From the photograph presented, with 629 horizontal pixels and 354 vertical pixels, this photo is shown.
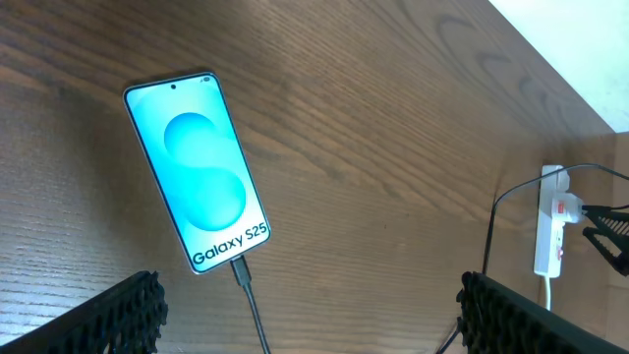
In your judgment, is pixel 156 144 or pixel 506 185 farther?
pixel 506 185

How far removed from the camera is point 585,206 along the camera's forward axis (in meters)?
0.519

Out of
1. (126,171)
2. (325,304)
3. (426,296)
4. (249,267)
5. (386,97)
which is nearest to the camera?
(126,171)

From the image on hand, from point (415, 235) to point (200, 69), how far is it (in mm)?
305

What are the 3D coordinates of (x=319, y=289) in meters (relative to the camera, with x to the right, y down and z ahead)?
(0.002, 0.111, 0.317)

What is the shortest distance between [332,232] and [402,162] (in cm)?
13.0

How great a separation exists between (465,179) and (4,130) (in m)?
0.490

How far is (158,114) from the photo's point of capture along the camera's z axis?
0.757 ft

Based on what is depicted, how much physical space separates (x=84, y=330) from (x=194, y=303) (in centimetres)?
20.1

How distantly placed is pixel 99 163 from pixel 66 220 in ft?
0.137

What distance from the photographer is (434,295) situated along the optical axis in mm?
419

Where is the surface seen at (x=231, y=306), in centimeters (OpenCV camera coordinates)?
(-7.2, 10.8, 26.6)

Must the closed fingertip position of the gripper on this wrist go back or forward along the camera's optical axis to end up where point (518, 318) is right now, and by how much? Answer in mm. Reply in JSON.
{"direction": "back", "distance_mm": 23}

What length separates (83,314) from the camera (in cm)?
6.7

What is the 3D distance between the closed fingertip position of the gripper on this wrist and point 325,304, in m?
0.244

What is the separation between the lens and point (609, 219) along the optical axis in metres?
0.484

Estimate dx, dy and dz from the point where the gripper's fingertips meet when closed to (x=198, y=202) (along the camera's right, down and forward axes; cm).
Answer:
(-9.0, -1.5, 14.9)

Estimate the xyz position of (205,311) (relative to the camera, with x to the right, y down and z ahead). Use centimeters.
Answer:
(-8.9, 10.7, 25.4)

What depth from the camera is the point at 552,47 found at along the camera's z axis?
0.612m

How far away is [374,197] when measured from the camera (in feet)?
1.186

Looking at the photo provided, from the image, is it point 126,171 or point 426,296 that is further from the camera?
point 426,296

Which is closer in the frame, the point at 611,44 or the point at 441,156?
the point at 441,156

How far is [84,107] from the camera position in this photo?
0.212m

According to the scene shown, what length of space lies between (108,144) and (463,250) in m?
0.447

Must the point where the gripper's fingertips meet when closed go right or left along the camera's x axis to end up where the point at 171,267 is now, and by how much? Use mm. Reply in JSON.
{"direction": "left", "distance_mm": 109}

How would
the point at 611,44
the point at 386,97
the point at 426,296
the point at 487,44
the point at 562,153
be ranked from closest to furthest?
the point at 386,97, the point at 426,296, the point at 487,44, the point at 611,44, the point at 562,153

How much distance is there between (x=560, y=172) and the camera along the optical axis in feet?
1.969
